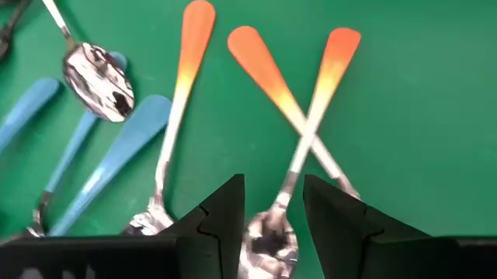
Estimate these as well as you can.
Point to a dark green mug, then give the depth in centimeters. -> No dark green mug in this image
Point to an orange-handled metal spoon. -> (303,156)
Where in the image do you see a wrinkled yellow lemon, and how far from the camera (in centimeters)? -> Wrinkled yellow lemon not visible
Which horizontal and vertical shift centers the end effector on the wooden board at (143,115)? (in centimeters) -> Not in frame
